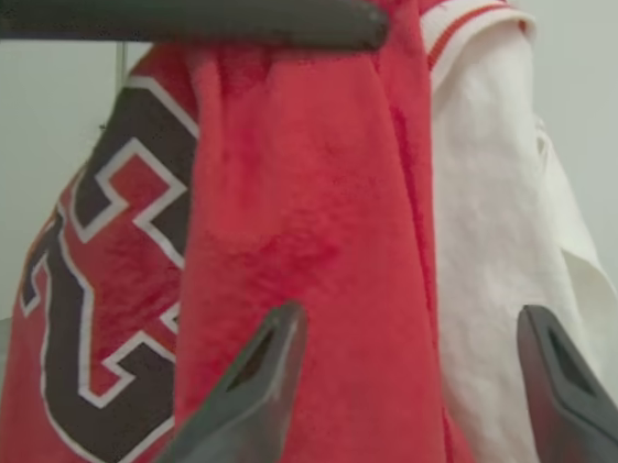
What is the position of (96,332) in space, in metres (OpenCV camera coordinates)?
(-0.051, 0.025, 0.141)

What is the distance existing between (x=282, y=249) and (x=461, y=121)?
48mm

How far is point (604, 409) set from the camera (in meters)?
0.072

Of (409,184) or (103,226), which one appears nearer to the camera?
(409,184)

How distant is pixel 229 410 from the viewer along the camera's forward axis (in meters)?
0.080

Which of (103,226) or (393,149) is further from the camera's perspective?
(103,226)

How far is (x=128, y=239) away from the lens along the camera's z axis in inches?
5.25

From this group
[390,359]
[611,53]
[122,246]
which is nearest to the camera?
[390,359]

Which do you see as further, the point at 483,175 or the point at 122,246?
the point at 122,246

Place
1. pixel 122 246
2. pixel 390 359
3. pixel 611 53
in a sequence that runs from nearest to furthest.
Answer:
pixel 390 359 < pixel 122 246 < pixel 611 53

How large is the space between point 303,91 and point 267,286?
0.042 m

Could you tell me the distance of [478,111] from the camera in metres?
0.115

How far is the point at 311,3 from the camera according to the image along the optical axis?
0.114 m

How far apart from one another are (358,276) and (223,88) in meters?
0.050

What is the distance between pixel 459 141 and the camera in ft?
0.384

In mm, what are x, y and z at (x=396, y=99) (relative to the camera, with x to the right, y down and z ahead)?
(18, -28, 116)

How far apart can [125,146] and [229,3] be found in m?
0.044

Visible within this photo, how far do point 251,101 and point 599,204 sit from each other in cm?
53.7

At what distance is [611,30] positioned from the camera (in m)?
0.519

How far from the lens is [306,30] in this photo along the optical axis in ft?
0.377

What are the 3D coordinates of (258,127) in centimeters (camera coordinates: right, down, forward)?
(-1.0, -2.2, 12.0)

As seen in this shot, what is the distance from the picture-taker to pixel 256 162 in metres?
0.119

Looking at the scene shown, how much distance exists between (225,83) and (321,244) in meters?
0.042
